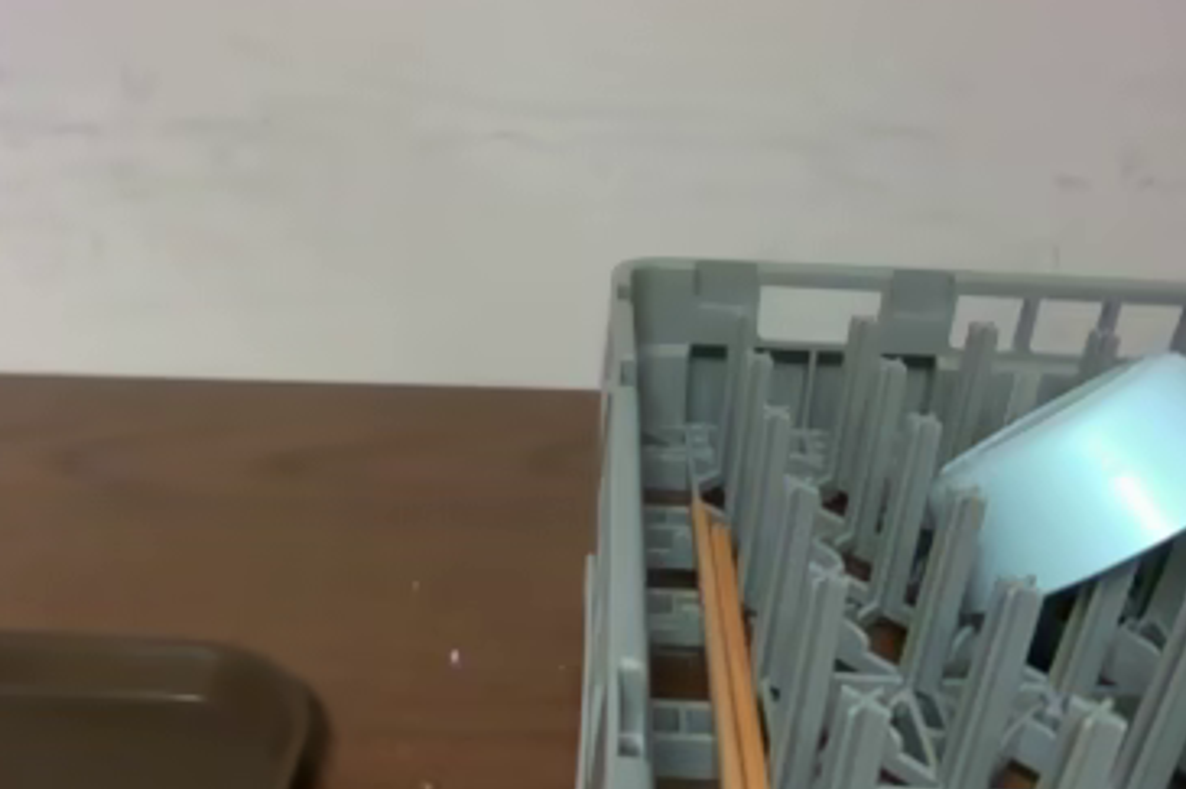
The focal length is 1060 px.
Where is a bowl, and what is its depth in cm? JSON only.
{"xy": [1142, 449], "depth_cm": 32.8}
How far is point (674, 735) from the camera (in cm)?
33.9
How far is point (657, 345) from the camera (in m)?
0.518
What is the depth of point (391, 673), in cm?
38.9
